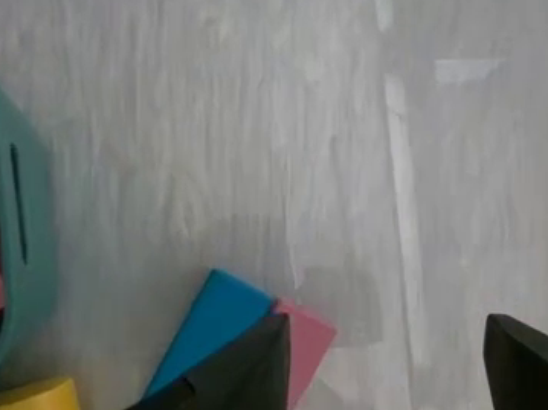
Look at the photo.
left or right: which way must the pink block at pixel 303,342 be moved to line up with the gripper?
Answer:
right
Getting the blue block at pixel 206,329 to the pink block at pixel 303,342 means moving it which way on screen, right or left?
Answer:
right
